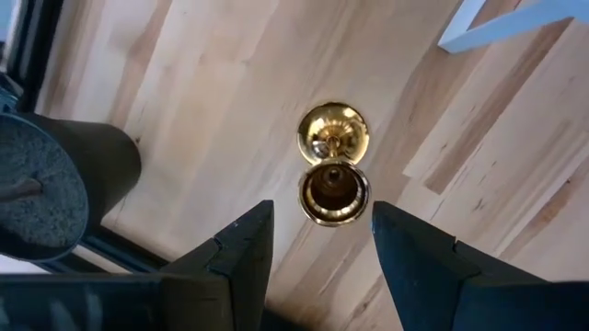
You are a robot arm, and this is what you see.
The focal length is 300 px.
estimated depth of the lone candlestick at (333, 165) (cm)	13.3
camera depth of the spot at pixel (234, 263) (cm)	6.3
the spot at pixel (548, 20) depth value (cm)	13.6
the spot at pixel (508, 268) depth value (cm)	6.1
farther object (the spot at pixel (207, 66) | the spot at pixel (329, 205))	spot at pixel (207, 66)
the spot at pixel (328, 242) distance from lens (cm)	31.6
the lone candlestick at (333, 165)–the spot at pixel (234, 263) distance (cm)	7.9
